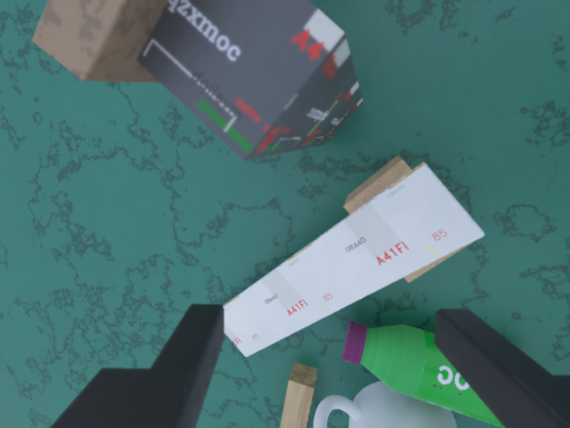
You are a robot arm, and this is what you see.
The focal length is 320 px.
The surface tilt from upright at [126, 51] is 12 deg.
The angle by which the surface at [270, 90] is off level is 0 deg.
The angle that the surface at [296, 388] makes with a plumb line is 89 deg.
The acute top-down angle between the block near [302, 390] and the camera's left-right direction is 82 deg.
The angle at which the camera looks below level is 70 deg.
